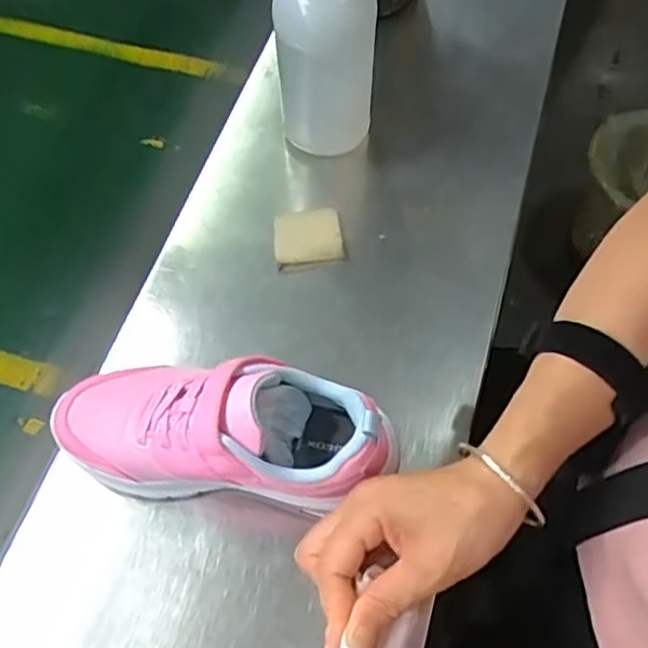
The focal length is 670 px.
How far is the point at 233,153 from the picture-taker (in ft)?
1.921

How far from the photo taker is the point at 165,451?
0.389 m

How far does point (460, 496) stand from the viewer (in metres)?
0.345

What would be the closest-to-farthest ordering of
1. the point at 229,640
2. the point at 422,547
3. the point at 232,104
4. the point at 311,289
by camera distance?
the point at 422,547 < the point at 229,640 < the point at 311,289 < the point at 232,104

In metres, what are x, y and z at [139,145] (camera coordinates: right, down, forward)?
(-0.175, -0.170, 0.638)

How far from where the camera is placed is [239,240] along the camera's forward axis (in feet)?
1.798

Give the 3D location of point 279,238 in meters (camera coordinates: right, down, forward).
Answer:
(-0.036, -0.069, 0.540)

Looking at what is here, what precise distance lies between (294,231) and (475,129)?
0.204 metres

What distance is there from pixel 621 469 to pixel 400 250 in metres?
0.240

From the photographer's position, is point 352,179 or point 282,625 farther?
point 352,179

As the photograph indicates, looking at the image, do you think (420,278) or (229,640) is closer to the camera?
(229,640)

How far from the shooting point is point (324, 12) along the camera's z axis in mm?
487

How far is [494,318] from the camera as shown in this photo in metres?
0.526

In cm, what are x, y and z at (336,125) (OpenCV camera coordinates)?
(1.0, -16.2, 55.1)

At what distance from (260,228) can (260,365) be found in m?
0.188

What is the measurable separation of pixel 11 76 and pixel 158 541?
0.485 m

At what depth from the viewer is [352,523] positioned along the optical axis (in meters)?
0.349

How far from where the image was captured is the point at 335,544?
0.348 metres

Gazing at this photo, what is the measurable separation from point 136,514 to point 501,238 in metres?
0.350

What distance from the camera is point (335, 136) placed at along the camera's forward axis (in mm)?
557

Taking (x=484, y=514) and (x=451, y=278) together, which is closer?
(x=484, y=514)

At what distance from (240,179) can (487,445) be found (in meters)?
0.322

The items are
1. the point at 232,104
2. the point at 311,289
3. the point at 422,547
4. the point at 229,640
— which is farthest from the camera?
the point at 232,104
